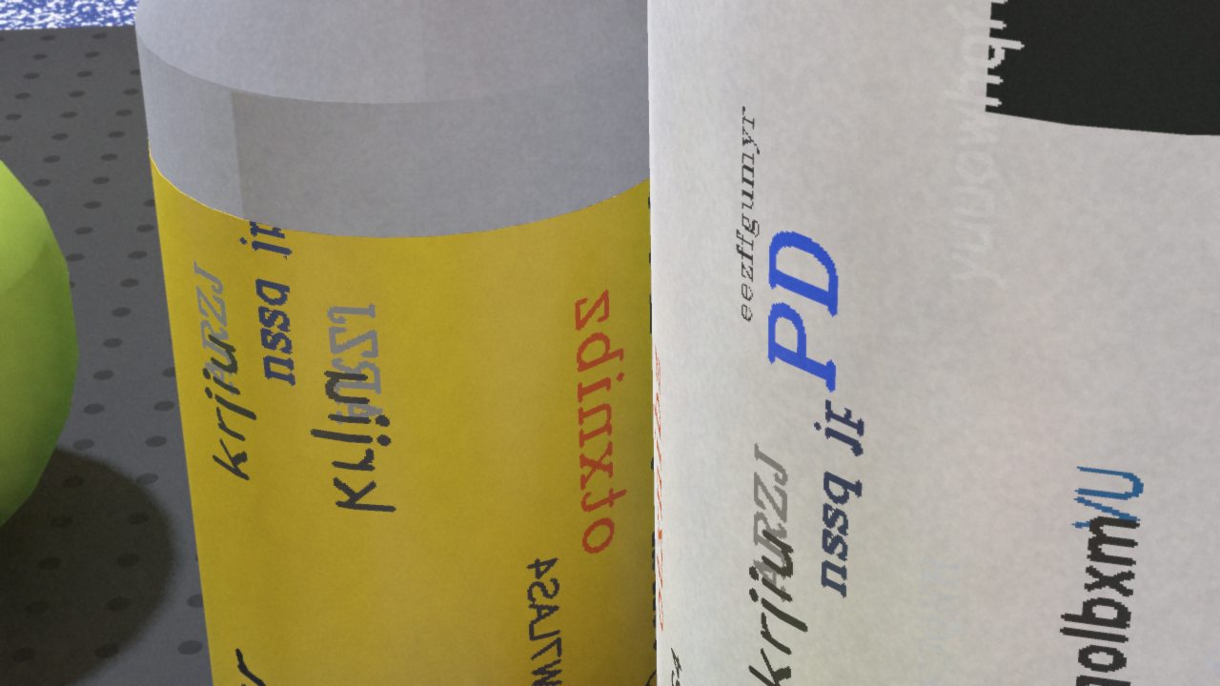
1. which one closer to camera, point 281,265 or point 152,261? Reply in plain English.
point 281,265
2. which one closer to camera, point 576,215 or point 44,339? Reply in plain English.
point 576,215
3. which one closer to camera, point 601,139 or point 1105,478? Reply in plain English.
point 1105,478
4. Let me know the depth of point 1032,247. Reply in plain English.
Approximately 0.172 m.
